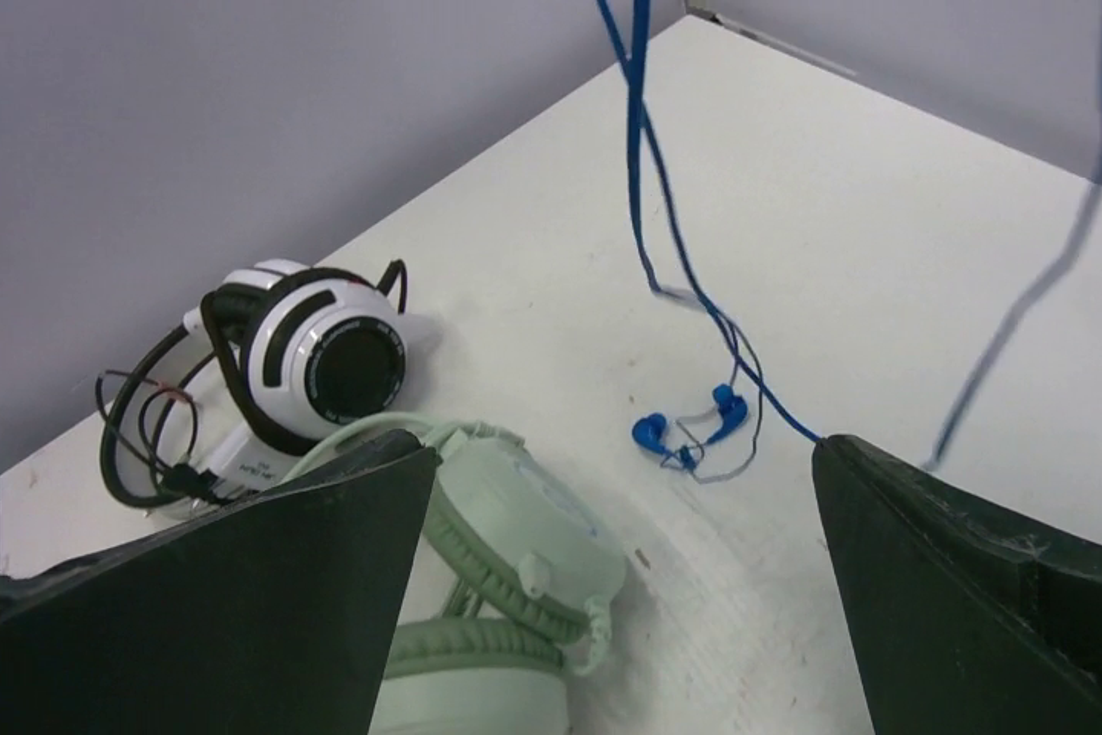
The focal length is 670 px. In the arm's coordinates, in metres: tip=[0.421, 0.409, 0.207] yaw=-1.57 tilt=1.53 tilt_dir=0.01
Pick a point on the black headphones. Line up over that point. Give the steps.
Black headphones: pixel (306, 320)
Spot straight below the gripper: (731, 663)
Gap right in the picture ≈ -0.208 m
Gap up in the picture ≈ 0.167 m
Picture right, in the arm's axes = (cos(yaw), sin(yaw)) = (cos(-1.57), sin(-1.57)) = (0.001, -1.000)
Picture up, in the arm's axes = (-sin(yaw), cos(yaw)) = (1.000, 0.001)
Move = gap right · picture right + gap up · picture up = -0.208 · (0.001, -1.000) + 0.167 · (1.000, 0.001) = (0.167, 0.208) m
New position = tip + move = (0.421, 0.409) + (0.167, 0.208) = (0.588, 0.617) m
Distance to move = √(0.167² + 0.208²) = 0.267 m
Lined up to begin with (within 0.02 m)? 0.267 ≥ 0.02, so no
